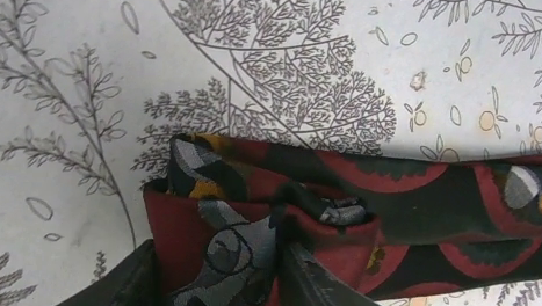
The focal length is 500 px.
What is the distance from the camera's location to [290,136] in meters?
0.170

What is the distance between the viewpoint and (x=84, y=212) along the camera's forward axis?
14.1 centimetres

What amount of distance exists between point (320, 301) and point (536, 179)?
0.508ft

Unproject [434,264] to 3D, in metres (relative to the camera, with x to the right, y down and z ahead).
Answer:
(0.063, 0.044, 0.199)

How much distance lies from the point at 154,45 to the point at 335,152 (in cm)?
7.0

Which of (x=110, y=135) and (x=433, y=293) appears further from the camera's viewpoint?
(x=433, y=293)

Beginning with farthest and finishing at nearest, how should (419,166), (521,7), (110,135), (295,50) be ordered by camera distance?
(521,7)
(419,166)
(295,50)
(110,135)

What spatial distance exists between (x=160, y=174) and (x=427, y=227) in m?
0.099

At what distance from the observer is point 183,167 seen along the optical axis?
0.140 metres

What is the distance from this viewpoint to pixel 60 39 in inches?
5.20

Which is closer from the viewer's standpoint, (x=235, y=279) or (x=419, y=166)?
(x=235, y=279)

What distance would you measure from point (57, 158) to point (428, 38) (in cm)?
13.6

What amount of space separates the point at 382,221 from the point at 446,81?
6.2 cm

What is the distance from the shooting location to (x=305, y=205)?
0.150 meters

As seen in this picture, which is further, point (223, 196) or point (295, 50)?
point (295, 50)

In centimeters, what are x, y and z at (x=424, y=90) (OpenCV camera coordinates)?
(5.6, -2.3, 19.5)

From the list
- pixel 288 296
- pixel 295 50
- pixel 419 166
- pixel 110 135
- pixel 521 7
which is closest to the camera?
pixel 288 296

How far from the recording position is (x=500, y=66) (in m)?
0.212

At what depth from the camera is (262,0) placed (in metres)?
0.158

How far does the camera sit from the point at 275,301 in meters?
0.151

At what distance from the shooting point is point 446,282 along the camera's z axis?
206 millimetres

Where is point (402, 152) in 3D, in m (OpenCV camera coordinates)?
(0.049, 0.000, 0.194)
